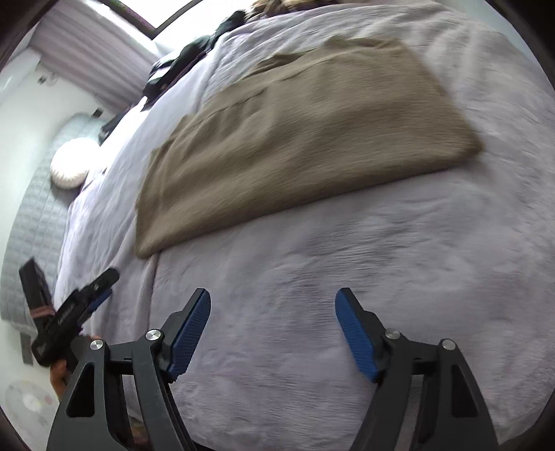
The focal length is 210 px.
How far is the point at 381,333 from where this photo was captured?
7.1cm

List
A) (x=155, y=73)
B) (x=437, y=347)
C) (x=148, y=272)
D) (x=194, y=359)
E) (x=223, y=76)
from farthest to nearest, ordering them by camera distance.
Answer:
(x=155, y=73)
(x=223, y=76)
(x=148, y=272)
(x=194, y=359)
(x=437, y=347)

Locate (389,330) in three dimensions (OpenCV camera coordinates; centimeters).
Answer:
(4.8, 3.8, 7.2)

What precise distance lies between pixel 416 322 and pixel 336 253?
0.066 m

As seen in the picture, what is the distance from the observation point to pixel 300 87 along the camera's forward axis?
0.692 feet

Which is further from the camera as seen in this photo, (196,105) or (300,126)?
(196,105)

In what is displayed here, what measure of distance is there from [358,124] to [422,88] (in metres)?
0.088

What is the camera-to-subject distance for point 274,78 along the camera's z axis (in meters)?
0.246

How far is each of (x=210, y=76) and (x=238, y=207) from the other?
479mm

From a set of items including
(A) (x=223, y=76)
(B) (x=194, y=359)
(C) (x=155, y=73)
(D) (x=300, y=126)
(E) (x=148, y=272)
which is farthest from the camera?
(C) (x=155, y=73)

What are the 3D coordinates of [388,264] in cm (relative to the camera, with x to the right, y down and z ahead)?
(6.9, 1.7, 11.2)

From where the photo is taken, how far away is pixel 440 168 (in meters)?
0.112

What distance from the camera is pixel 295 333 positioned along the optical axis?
0.126 meters

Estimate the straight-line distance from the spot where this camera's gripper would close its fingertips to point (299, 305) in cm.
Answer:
1.9

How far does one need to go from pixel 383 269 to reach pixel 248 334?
0.334 feet

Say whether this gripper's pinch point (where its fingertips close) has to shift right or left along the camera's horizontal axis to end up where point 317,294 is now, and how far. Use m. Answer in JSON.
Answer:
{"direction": "right", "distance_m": 0.028}

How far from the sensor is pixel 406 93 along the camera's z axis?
0.458 feet

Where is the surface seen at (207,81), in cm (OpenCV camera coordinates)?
(-16.1, -39.1, 41.6)

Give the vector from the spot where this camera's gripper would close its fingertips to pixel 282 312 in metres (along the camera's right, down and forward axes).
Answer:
(0.006, 0.014, 0.008)

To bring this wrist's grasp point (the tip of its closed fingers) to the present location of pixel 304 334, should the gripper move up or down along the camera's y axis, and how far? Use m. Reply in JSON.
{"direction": "down", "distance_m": 0.024}

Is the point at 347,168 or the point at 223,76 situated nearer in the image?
the point at 347,168

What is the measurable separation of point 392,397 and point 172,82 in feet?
3.011

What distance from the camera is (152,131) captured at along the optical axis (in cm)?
44.3

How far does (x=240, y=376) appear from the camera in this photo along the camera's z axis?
0.434 feet

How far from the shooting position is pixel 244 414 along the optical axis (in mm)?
117

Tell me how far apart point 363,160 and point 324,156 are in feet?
0.109
